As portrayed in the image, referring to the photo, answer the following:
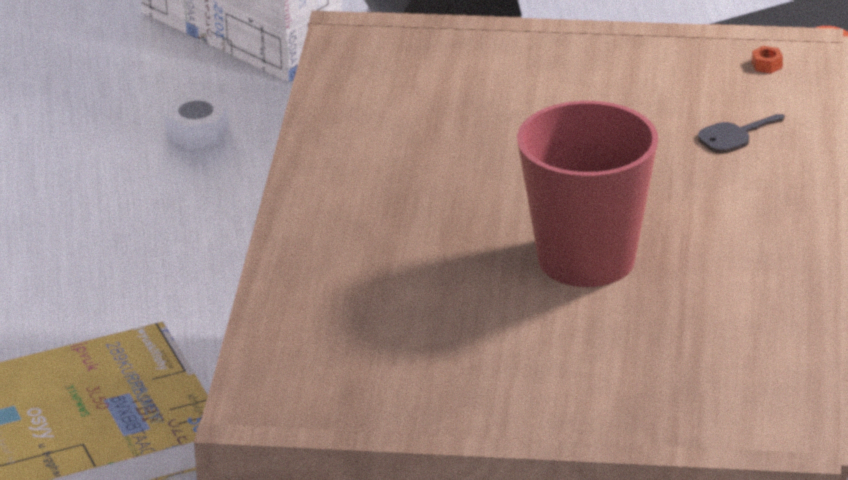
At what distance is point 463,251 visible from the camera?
1.730 metres

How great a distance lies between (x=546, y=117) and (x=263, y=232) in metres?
0.168

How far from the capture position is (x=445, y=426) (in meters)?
1.603

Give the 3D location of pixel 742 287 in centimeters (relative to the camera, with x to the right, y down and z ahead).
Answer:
(16.5, 2.5, 169.6)

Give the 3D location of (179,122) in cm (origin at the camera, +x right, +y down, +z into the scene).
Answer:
(-16.9, -8.1, 226.1)

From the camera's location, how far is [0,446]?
195.6 centimetres

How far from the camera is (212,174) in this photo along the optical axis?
224.3cm

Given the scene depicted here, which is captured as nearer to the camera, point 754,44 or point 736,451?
point 736,451

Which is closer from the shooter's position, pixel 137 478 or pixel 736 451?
pixel 736 451

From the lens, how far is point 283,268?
172.0 centimetres

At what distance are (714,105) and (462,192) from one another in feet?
0.547

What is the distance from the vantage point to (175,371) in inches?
79.34

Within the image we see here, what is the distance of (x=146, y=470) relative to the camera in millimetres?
1956

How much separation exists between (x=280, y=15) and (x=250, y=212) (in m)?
0.180

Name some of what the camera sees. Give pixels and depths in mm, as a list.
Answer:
- key [732,134]: 1814 mm

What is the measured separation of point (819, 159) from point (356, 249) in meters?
0.266

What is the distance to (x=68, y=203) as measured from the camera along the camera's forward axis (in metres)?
2.216

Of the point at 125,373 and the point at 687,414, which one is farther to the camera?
the point at 125,373
